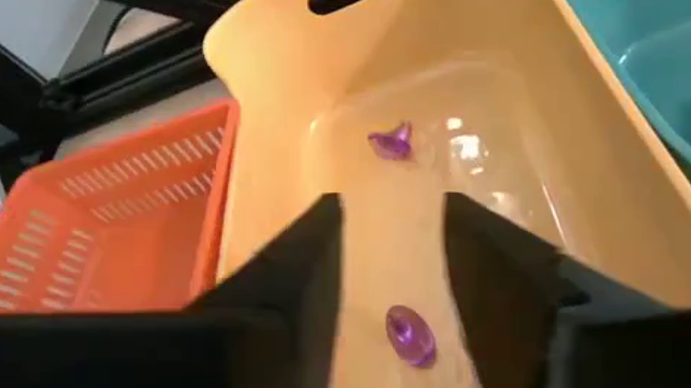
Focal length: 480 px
To line the hand up with the thin purple trinket at pixel (406,327), how far left or right, and how far up or down? right 9 mm; down 75 mm
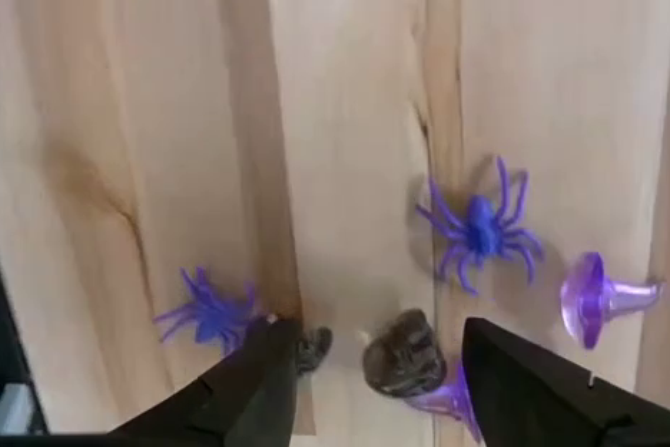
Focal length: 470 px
To line the hand up with the small purple trinket at pixel (600,298), how far left or right, and how far up or down? right 52 mm; up 7 mm
